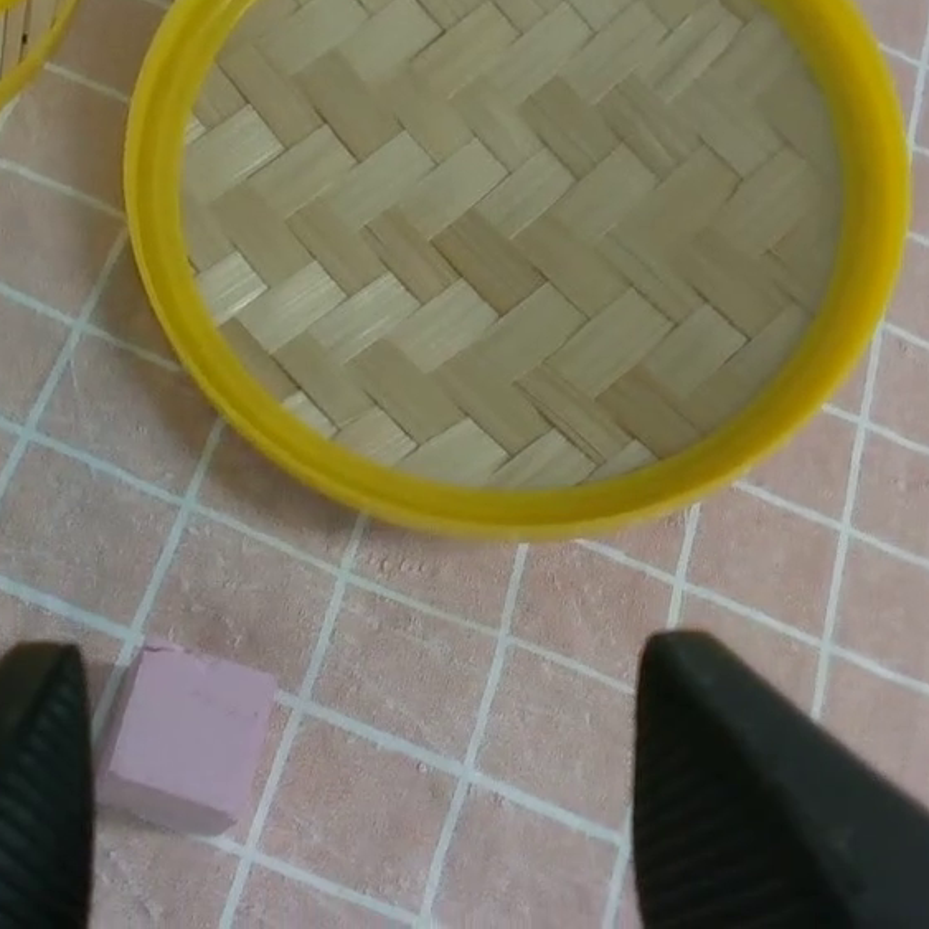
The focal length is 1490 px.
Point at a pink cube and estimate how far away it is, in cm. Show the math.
Position in the image: (180, 749)
Opposite edges: (161, 826), (210, 656)
Size in the image = √((210 − 161)² + (826 − 656)²) = 177 px
Physical size ≈ 4.4 cm
Depth = focal length × physical size ÷ size in the image = 1490 × 4.4 ÷ 177 = 37.0 cm
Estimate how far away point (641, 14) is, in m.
0.467
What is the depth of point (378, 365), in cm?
44.2
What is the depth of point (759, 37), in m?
0.458
